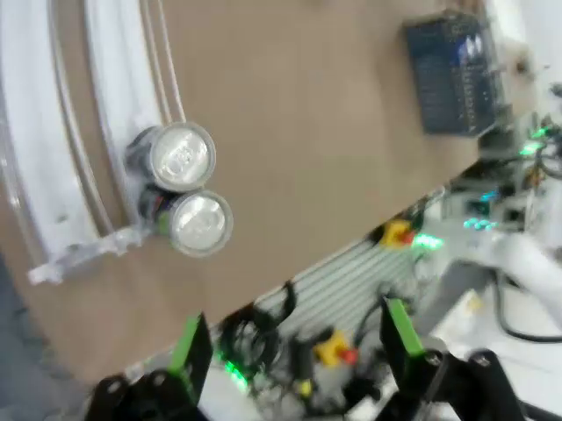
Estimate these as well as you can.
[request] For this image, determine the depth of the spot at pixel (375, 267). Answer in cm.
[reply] 87.3 cm
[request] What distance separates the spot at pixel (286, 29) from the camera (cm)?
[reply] 42.9 cm
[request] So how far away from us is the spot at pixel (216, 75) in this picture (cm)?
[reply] 38.0 cm
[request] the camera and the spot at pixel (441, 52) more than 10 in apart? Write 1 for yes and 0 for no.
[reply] 1
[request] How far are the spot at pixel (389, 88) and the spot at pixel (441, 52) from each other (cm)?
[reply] 17.4 cm
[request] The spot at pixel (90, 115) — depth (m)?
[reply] 0.293 m
